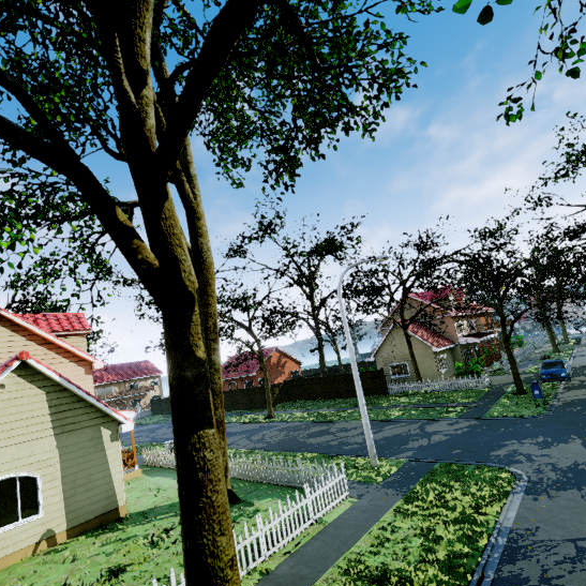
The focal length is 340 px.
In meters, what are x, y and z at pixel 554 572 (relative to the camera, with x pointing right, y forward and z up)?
(5.11, 6.68, -5.50)

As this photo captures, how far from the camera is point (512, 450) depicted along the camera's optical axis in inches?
528

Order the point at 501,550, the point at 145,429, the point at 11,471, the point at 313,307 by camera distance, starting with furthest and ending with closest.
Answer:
the point at 313,307 → the point at 145,429 → the point at 11,471 → the point at 501,550

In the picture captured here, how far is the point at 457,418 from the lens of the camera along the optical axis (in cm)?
1956

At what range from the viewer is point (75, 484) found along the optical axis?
11.8 metres

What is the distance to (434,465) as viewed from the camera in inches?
517

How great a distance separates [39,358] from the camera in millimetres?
16020

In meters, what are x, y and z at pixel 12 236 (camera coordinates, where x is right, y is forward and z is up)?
(-10.02, 11.91, 1.99)

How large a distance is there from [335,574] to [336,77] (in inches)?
469

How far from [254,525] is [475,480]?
721cm

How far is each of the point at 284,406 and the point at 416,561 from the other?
29151mm

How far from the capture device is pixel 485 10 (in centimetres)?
400

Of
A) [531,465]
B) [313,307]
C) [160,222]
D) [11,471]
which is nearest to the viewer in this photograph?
[160,222]

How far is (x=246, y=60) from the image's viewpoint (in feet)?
40.5

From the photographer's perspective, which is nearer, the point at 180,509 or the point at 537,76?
the point at 180,509

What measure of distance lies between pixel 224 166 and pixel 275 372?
35.1 metres

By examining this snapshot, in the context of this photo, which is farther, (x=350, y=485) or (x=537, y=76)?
(x=350, y=485)

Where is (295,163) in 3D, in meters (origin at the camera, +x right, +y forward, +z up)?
(0.03, 10.04, 3.69)

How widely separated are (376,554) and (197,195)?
14160mm

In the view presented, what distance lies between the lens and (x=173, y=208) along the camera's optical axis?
552cm

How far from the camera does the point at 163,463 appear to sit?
66.6 feet

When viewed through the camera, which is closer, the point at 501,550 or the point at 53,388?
the point at 501,550

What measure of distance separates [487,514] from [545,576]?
2.51 meters
